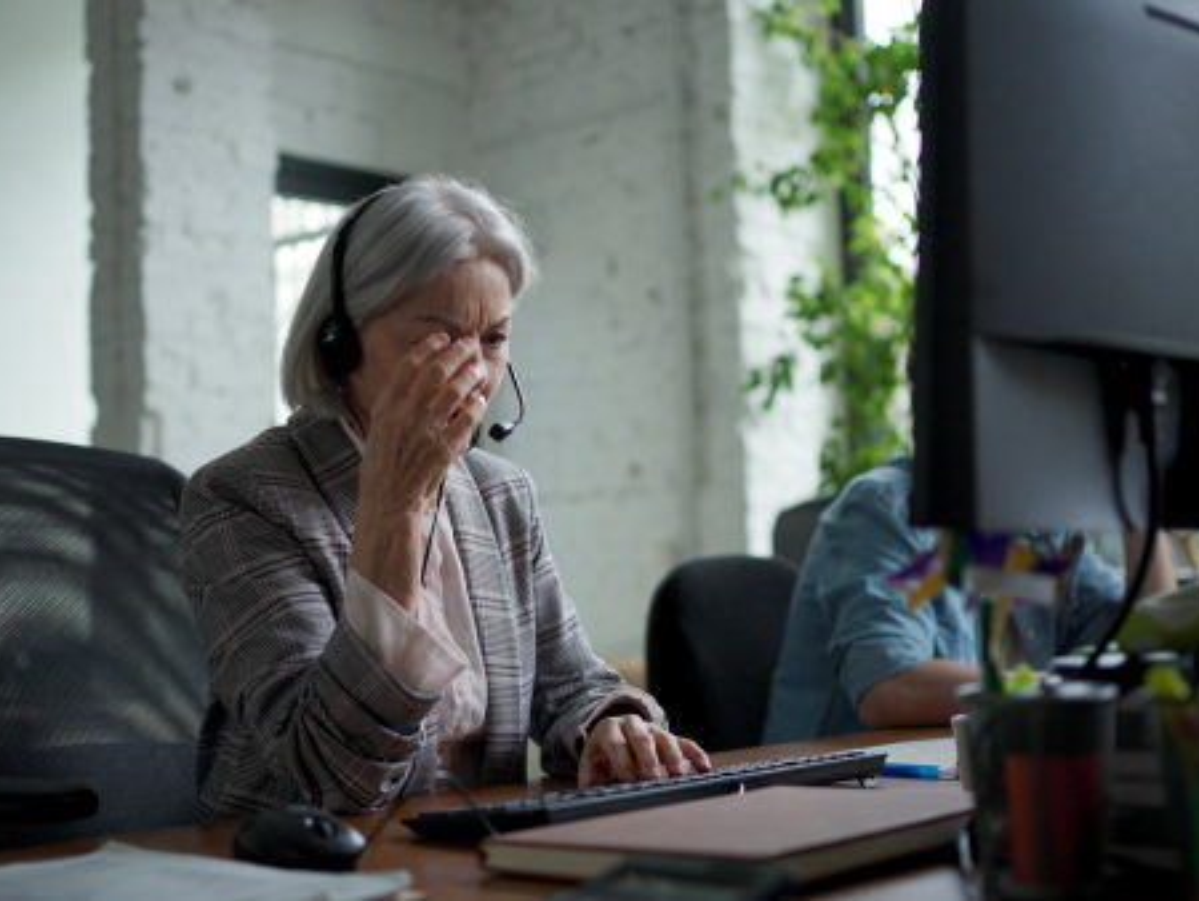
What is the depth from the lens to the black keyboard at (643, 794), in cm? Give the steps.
Opposite edges: (413, 834), (886, 761)
Physical size across the line of sight: about 29.6 cm
Apparent size = sqrt((886 - 413)^2 + (834 - 761)^2) = 479 px
Focal length: about 1530 px
Depth = focal length * physical size / apparent size = 1530 * 29.6 / 479 = 94.5 cm
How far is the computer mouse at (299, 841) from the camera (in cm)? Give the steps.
Opposite edges: (235, 833), (367, 842)
Physical size across the line of sight: about 7.2 cm
Apparent size = sqrt((367 - 235)^2 + (842 - 833)^2) = 132 px
Depth = focal length * physical size / apparent size = 1530 * 7.2 / 132 = 83.5 cm
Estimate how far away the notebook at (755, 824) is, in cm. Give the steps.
Opposite edges: (481, 849), (962, 827)
Physical size across the line of sight: about 25.1 cm
Apparent size = sqrt((962 - 481)^2 + (849 - 827)^2) = 482 px
Depth = focal length * physical size / apparent size = 1530 * 25.1 / 482 = 79.7 cm
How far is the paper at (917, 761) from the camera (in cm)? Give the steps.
Opposite edges: (869, 748), (956, 748)
Physical size across the line of sight: about 7.0 cm
Apparent size = 956 - 869 = 87 px
Depth = focal length * physical size / apparent size = 1530 * 7.0 / 87 = 123.1 cm
